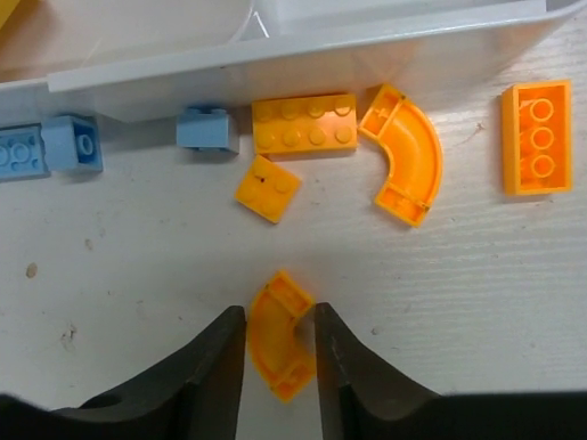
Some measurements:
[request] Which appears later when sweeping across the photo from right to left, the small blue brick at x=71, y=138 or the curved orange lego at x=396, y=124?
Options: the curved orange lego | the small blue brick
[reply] the small blue brick
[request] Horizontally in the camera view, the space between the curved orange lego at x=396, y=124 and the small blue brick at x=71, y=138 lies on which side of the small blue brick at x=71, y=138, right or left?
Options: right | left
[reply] right
